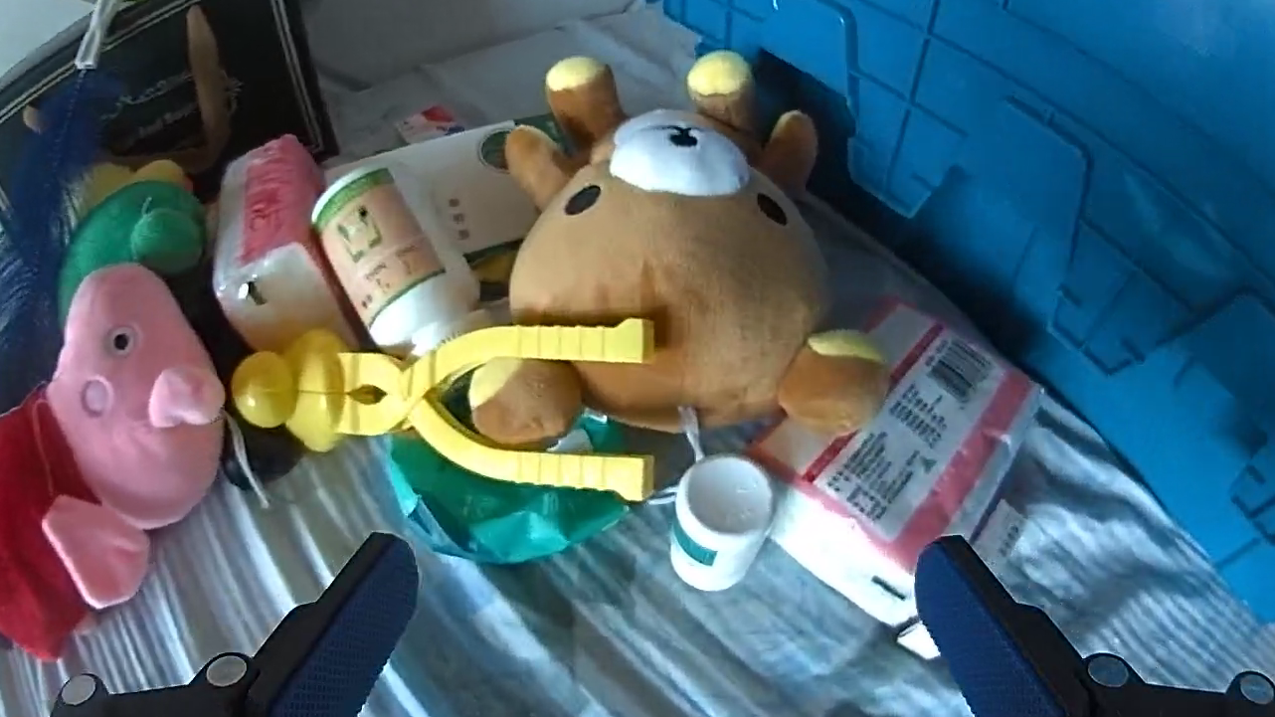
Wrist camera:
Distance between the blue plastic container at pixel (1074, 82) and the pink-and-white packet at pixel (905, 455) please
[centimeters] It's about 15.1 centimeters.
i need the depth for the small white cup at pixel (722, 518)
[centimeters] Maybe 19.2 centimeters.
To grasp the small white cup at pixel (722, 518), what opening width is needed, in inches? About 1.2 inches across.
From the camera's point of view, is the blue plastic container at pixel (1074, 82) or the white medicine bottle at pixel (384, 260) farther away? the white medicine bottle
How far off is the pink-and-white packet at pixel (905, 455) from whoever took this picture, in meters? 0.212 meters from the camera.
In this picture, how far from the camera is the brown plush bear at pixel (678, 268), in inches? About 7.5 inches from the camera.
